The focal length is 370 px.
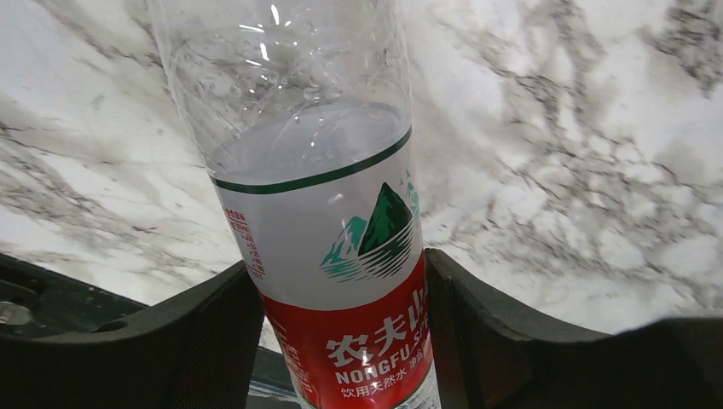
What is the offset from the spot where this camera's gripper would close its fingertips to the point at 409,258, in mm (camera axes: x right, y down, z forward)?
(21, -4, -38)

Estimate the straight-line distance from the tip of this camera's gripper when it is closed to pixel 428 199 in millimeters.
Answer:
110

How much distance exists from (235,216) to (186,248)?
0.18 metres

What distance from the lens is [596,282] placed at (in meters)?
0.33

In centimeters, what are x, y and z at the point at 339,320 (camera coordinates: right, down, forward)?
(-0.7, 3.2, 10.7)

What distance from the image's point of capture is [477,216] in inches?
10.23

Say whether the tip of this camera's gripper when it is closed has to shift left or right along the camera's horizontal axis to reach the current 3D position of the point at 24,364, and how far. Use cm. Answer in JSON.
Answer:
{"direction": "left", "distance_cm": 3.2}

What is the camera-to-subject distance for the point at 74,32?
16.0 cm

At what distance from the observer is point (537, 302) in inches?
13.51

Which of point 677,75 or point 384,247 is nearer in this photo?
point 384,247

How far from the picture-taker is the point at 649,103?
0.21m

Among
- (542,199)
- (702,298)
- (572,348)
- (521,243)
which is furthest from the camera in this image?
(702,298)

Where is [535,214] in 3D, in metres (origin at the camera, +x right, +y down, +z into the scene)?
(0.122, 0.004, 0.264)

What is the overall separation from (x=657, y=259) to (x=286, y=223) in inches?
14.00

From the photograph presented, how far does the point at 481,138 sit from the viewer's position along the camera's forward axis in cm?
21.7

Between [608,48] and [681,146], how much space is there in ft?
0.33

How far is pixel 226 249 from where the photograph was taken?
0.26 meters

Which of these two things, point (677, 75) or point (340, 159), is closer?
point (340, 159)

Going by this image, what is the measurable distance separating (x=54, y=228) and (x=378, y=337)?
0.761 ft

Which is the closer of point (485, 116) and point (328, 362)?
point (328, 362)

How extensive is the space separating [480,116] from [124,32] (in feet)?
0.59

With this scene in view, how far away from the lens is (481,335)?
7.8cm

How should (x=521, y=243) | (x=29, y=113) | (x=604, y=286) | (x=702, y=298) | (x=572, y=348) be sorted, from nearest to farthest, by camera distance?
(x=572, y=348) < (x=29, y=113) < (x=521, y=243) < (x=604, y=286) < (x=702, y=298)

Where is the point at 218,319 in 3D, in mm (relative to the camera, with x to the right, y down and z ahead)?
(-37, 28, 93)

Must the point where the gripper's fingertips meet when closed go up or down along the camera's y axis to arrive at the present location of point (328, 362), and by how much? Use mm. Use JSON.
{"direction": "down", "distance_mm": 29}

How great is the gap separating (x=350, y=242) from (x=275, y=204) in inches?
0.86

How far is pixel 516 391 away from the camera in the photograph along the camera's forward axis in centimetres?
6.2
